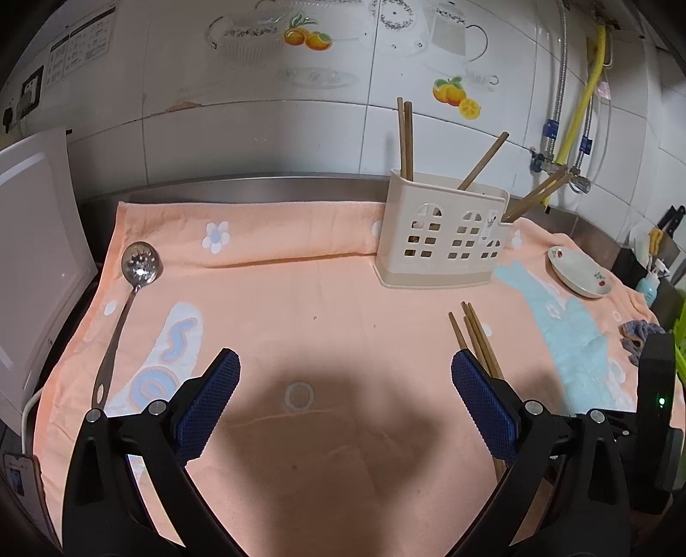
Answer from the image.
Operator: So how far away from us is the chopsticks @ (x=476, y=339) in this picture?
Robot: 27.9 centimeters
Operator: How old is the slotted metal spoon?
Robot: The photo can't show how old the spoon is.
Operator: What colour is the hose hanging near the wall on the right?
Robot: The hose is yellow.
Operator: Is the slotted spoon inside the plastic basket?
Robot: No, it isn't.
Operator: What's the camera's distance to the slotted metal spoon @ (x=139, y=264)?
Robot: 28.3 centimeters
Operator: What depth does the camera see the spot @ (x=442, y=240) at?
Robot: 31.2 centimeters
